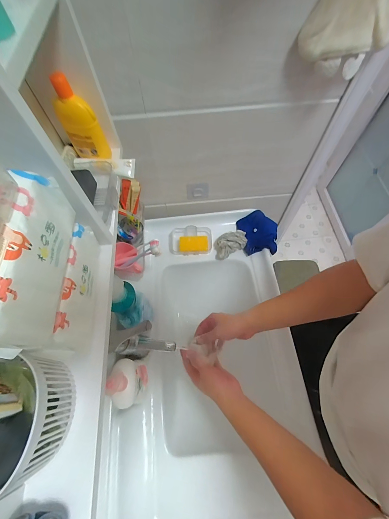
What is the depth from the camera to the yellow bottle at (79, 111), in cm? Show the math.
Edges: (53, 72), (100, 159)
Real span parallel to the image plane ≈ 16.5 cm
Apparent span = sqrt((100 - 53)^2 + (159 - 72)^2) = 99 px
Focal length ≈ 230 px
Depth = focal length * real span / apparent span = 230 * 16.5 / 99 = 38.3 cm
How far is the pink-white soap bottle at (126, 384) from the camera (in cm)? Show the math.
Edges: (125, 358), (125, 409)
Real span parallel to the image plane ≈ 11.6 cm
Apparent span = 409 - 358 = 51 px
Depth = focal length * real span / apparent span = 230 * 11.6 / 51 = 52.3 cm
